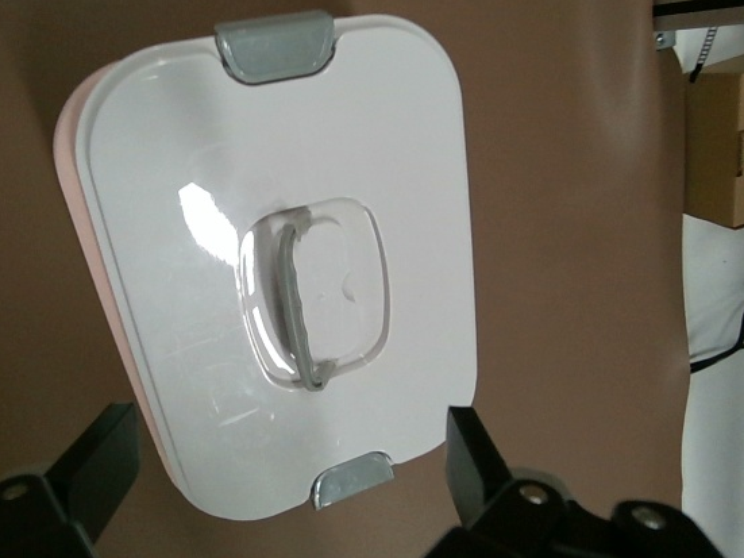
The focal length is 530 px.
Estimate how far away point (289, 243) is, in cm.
32.4
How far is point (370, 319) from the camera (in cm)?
36.2
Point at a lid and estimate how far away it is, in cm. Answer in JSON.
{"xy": [296, 141], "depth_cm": 31.6}
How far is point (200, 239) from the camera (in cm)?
31.0
